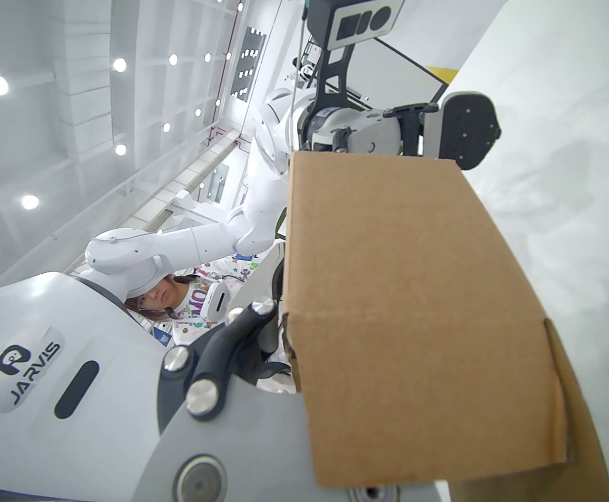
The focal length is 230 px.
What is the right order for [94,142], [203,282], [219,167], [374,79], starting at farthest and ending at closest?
[219,167] > [94,142] > [374,79] > [203,282]

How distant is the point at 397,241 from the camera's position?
0.253ft

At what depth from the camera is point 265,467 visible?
46 mm

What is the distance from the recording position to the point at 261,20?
540.1 centimetres

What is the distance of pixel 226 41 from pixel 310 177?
7950 millimetres

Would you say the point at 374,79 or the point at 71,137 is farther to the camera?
the point at 71,137

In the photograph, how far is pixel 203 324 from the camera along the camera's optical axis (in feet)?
2.815

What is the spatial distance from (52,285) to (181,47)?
6.424 meters

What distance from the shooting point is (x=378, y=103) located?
129.0 centimetres

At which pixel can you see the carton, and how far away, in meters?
[403, 295], 0.065 meters

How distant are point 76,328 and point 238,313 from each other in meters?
0.346

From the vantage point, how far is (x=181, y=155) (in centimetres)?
609.9

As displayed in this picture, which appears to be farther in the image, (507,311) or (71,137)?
(71,137)

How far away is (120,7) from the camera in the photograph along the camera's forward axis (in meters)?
3.183

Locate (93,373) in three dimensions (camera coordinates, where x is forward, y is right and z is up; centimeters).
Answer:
(27.0, -26.4, -17.4)

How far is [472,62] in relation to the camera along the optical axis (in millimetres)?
364

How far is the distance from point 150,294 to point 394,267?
940 millimetres

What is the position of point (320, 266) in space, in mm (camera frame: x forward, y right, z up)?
(69, 7, -8)
